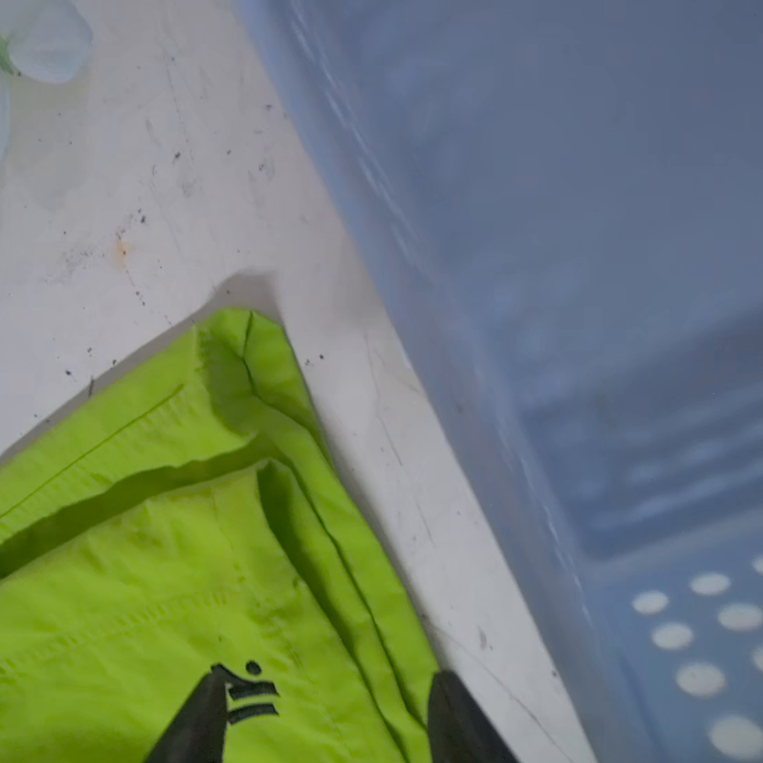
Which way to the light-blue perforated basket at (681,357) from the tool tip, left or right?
right
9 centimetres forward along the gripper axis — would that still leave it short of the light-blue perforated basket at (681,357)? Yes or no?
no
